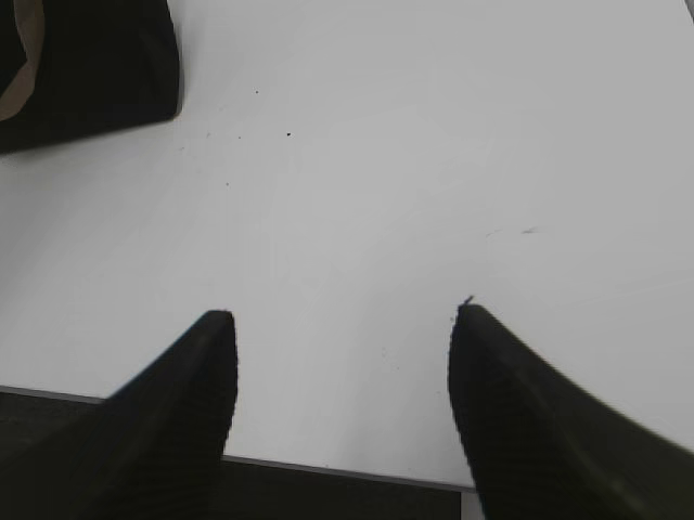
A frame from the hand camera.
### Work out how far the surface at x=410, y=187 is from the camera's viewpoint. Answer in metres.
0.446 metres

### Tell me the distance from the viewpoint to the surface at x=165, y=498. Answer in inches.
3.0 inches

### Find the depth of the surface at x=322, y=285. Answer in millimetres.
399 millimetres

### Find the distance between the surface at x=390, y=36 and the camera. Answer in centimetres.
55.1 centimetres

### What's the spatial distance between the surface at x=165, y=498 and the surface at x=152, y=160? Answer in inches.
17.3 inches

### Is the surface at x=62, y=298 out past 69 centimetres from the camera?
no

